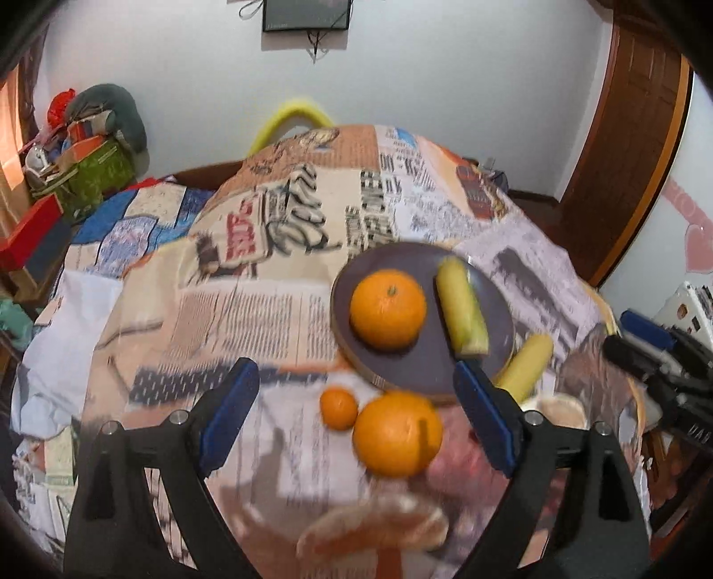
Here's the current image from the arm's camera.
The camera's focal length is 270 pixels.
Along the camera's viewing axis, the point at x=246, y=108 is 108.5 cm out.
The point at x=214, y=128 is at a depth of 111.1 cm.
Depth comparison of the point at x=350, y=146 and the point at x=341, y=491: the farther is the point at x=350, y=146.
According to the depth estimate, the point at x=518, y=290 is 31.0 cm from the camera.
